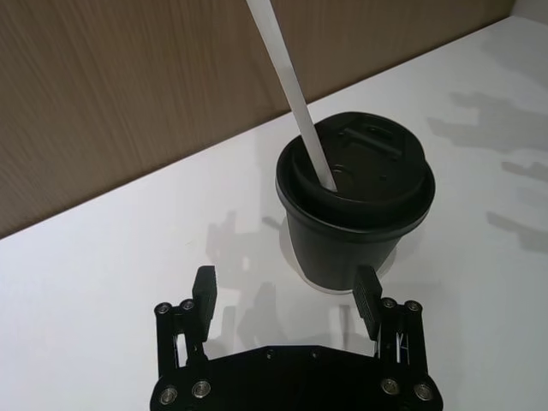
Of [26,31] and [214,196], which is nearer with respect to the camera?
[26,31]

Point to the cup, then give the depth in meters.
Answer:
(355, 223), 0.168 meters

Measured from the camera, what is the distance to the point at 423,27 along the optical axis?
0.464m

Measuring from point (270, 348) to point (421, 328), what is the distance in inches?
2.72

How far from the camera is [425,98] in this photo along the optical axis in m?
0.429

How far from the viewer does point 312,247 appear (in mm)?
194

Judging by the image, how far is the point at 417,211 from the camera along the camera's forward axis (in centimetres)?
17.7

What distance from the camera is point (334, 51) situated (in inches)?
15.27

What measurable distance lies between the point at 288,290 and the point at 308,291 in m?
0.015

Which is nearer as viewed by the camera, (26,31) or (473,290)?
(26,31)

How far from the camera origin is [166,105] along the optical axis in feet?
0.988

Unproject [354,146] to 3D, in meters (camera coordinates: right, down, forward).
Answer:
(0.047, -0.035, 0.195)

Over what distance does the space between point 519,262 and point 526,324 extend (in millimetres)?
55

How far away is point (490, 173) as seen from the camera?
33.8cm

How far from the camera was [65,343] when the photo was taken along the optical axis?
223 mm

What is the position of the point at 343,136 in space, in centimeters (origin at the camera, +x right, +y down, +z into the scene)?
(4.2, -4.2, 19.9)

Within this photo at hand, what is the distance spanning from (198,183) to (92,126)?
0.101m

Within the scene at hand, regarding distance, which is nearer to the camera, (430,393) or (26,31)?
(430,393)
